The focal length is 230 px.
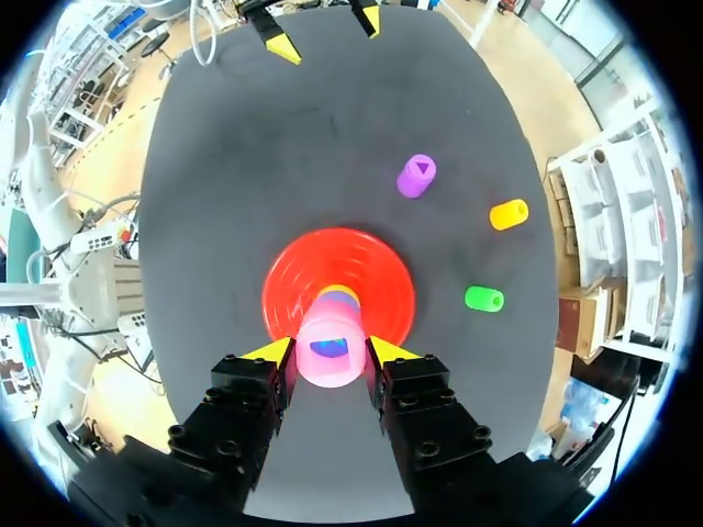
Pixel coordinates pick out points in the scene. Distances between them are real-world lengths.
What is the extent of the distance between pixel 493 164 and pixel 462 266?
155 millimetres

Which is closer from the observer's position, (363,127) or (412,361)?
(412,361)

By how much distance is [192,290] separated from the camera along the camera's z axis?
0.275 metres

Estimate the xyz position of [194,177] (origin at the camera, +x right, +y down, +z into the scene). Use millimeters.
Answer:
(-210, -116, 279)

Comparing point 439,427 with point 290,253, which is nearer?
point 439,427

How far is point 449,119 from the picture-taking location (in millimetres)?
259

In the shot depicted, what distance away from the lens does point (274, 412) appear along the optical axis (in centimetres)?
7.2

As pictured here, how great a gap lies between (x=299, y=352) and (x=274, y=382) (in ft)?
0.103

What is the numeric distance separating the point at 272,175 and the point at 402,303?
0.711 ft

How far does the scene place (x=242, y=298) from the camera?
0.270m

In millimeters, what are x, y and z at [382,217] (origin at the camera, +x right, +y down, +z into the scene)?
(51, -45, 262)

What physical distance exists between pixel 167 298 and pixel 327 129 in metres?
0.334

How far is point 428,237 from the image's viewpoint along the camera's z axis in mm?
257

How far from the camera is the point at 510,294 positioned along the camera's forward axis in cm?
24.6

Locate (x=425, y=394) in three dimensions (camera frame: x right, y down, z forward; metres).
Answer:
(0.032, 0.050, 0.069)

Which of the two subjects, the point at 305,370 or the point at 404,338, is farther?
the point at 404,338

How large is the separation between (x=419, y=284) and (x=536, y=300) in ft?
0.643

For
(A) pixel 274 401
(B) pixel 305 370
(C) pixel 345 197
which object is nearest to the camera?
(A) pixel 274 401

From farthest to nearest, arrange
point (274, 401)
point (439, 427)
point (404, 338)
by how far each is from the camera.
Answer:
point (404, 338), point (274, 401), point (439, 427)

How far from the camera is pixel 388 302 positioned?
0.237 meters

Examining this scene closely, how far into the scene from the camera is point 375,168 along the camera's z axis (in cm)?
26.4

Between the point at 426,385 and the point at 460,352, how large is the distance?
22.6cm

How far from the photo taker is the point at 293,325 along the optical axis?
0.239 m
